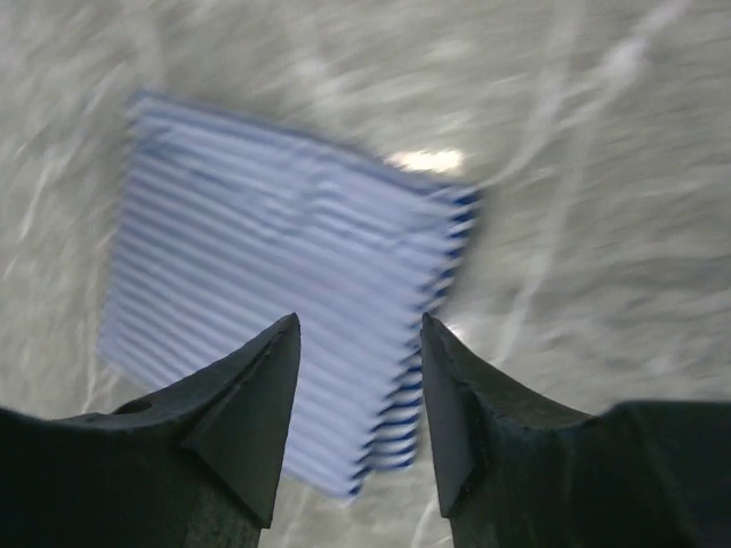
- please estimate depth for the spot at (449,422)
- 9.1 cm
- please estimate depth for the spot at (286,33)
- 24.5 cm
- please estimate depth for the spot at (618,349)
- 21.5 cm
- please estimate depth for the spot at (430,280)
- 24.2 cm
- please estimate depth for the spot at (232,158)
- 27.2 cm
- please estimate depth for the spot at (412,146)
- 23.2 cm
